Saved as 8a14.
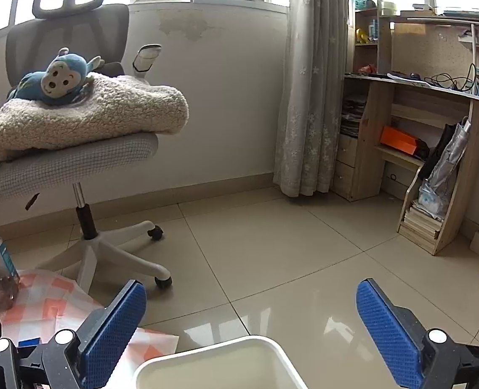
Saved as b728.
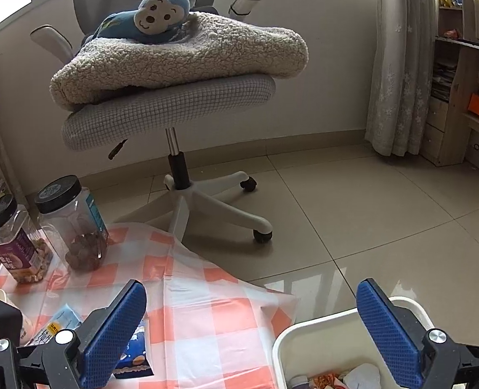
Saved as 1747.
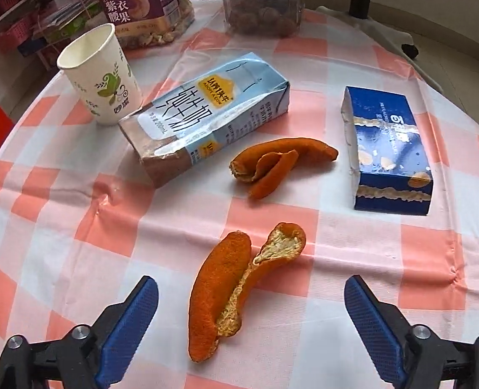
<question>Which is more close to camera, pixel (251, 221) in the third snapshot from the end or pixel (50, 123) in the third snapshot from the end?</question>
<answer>pixel (50, 123) in the third snapshot from the end</answer>
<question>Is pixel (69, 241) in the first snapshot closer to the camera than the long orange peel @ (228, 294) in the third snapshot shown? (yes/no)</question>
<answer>No</answer>
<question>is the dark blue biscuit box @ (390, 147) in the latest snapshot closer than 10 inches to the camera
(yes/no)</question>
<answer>Yes</answer>
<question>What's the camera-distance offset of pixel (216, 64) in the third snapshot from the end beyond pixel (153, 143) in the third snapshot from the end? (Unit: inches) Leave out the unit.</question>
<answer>24</answer>
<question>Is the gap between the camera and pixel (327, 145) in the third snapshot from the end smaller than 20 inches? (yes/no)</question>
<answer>No</answer>
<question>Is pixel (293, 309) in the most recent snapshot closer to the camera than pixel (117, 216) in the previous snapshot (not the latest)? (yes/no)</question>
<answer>Yes</answer>
